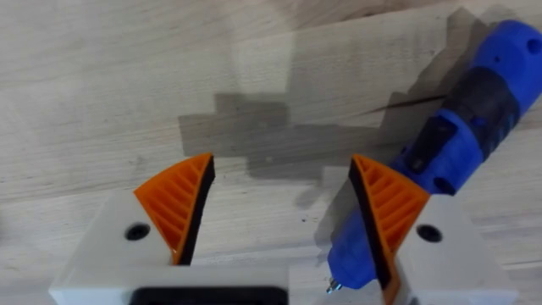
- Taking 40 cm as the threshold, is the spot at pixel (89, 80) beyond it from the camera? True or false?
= False.
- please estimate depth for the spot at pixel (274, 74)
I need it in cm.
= 18.5
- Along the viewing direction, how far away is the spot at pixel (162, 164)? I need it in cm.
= 22.1
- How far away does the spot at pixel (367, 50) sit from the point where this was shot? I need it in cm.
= 17.6
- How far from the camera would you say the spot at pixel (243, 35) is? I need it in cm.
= 17.2
